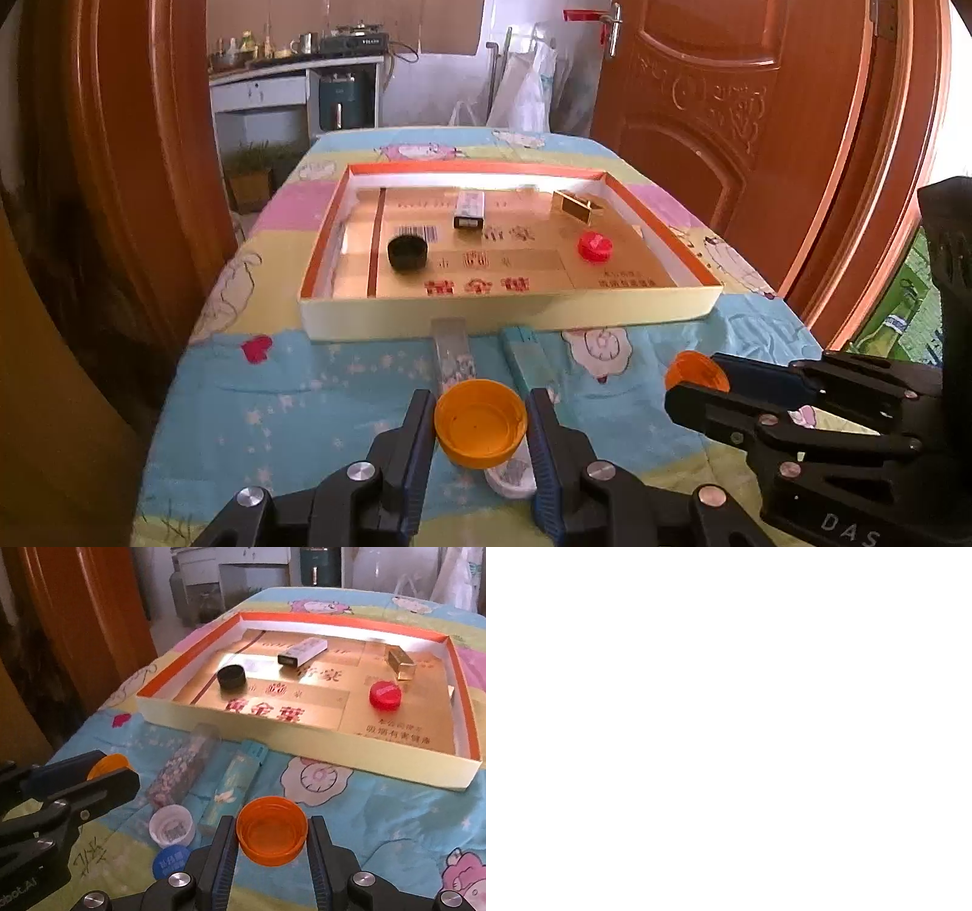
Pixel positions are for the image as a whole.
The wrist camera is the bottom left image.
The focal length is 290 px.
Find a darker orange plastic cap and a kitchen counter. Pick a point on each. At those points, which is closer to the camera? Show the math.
Darker orange plastic cap: pixel (272, 836), depth: about 11.7 cm
Kitchen counter: pixel (261, 548), depth: about 143.5 cm
Depths: 11.7 < 143.5
Answer: darker orange plastic cap
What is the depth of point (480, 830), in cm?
15.4
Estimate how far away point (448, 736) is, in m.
0.217
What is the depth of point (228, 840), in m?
0.102
